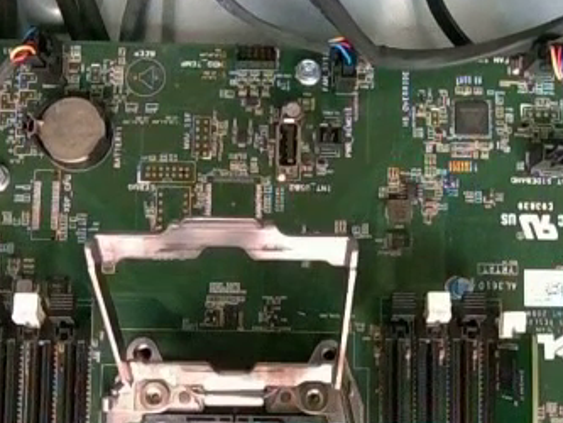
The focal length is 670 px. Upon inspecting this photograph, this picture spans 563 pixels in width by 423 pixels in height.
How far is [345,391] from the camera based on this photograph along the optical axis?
0.193 m

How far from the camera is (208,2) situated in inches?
9.29

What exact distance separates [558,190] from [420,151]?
0.149 feet

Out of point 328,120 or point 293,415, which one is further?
point 328,120

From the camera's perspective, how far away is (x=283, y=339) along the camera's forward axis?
0.657ft

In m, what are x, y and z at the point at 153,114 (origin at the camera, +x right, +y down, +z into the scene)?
(-0.040, -0.030, 0.213)

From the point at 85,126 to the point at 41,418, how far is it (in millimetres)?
88

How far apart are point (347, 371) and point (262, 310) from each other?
31 mm

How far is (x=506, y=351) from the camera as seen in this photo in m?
0.184

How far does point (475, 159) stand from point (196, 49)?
94mm

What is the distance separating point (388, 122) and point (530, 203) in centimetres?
5.1

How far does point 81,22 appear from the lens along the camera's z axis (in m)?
0.229

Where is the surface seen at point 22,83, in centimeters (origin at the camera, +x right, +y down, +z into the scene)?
(-8.0, -3.9, 21.5)

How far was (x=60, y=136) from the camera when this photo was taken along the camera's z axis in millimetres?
206

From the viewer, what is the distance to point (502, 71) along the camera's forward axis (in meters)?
0.216

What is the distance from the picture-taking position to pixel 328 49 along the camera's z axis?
0.189 meters

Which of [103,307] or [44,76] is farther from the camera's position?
[44,76]

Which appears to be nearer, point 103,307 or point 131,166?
point 103,307

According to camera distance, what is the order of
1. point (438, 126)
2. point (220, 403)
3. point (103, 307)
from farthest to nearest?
1. point (438, 126)
2. point (220, 403)
3. point (103, 307)

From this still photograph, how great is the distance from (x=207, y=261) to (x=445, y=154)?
81 millimetres

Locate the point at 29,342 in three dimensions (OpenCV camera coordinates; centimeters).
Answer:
(-7.3, 3.8, 19.5)

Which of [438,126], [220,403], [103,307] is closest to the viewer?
[103,307]

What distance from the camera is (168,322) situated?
0.201 meters
